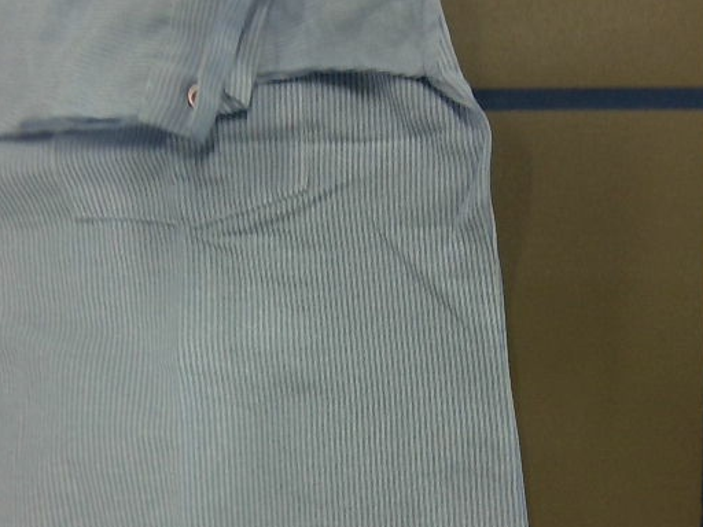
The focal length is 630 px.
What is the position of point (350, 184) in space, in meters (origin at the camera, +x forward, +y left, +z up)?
(0.287, 0.000, 0.035)

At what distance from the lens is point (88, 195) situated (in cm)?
30.0

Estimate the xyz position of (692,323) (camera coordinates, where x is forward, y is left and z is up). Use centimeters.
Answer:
(26.8, -14.7, -2.6)

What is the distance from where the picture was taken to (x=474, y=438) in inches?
10.79

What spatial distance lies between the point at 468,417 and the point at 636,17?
190 millimetres

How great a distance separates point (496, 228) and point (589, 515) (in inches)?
5.19

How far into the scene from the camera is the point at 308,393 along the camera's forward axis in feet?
0.935

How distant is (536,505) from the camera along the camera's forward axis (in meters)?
0.274

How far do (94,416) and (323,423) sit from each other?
106mm

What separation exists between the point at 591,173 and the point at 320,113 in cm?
12.3

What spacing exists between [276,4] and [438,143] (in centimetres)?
9.5

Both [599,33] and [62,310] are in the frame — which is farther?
[62,310]

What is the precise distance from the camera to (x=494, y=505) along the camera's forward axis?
273 millimetres

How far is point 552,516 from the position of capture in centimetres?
27.3

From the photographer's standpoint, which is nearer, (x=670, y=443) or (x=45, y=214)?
(x=670, y=443)

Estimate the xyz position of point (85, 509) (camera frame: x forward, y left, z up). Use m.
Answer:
(0.292, 0.122, -0.113)

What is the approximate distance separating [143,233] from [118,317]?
0.133ft

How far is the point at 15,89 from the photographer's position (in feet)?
0.993

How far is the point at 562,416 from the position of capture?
0.898ft

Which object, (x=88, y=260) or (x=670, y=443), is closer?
(x=670, y=443)

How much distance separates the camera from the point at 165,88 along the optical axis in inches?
11.04
